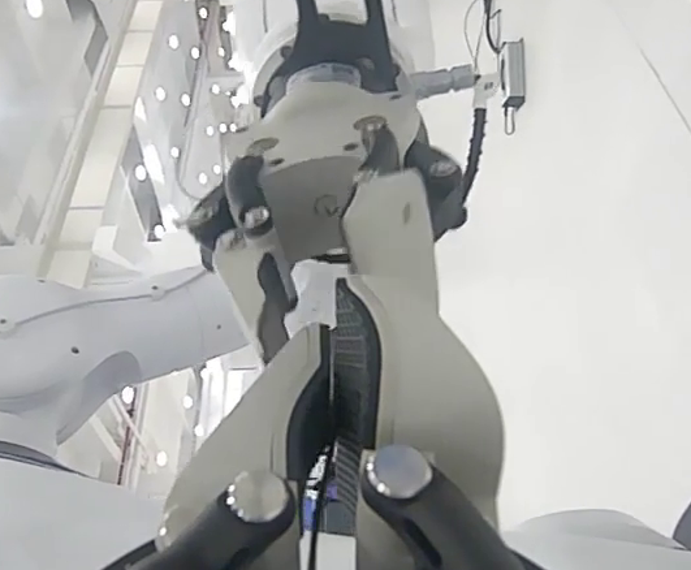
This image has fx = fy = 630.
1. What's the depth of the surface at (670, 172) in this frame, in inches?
61.3 inches
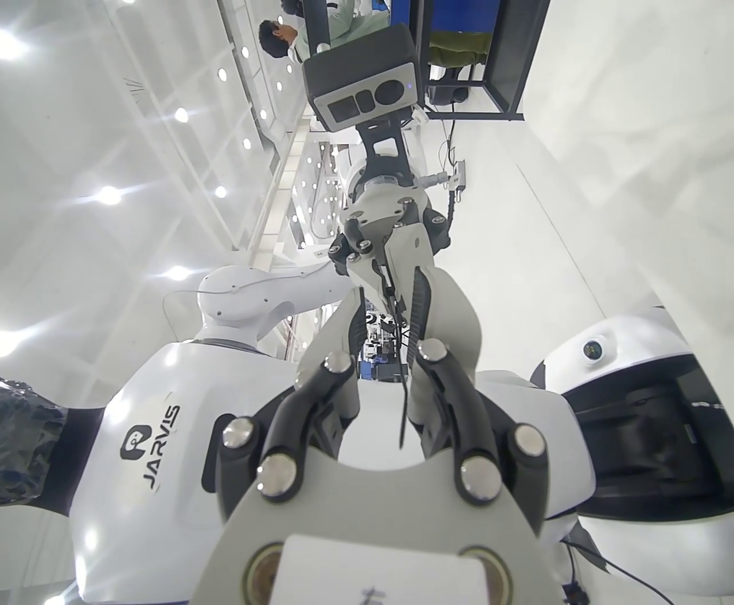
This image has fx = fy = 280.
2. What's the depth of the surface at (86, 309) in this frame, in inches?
110.7 inches
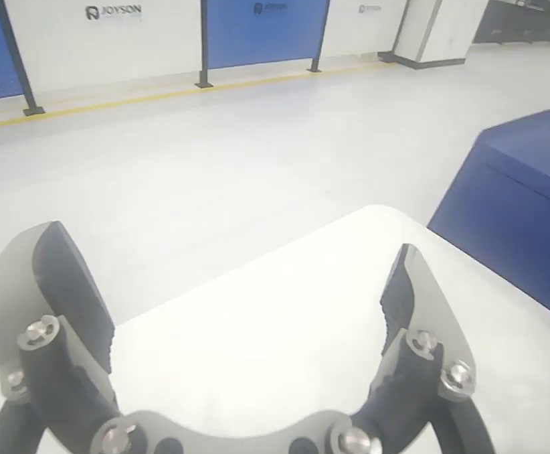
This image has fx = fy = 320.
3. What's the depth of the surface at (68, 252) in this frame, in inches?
3.8 inches
